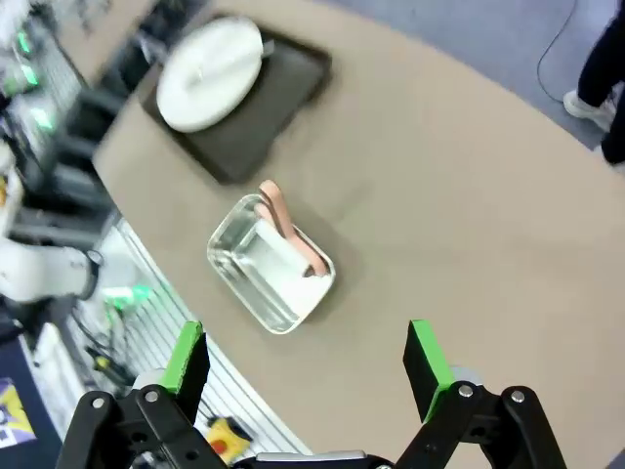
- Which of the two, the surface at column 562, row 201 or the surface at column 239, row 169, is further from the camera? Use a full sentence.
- Of the surface at column 562, row 201 and the surface at column 239, row 169, the one sitting further away is the surface at column 239, row 169.
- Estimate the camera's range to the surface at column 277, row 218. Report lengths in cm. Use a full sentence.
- The z-distance from the camera to the surface at column 277, row 218 is 40.9cm.
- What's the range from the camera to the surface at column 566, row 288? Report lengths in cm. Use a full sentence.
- The surface at column 566, row 288 has a depth from the camera of 37.6cm.
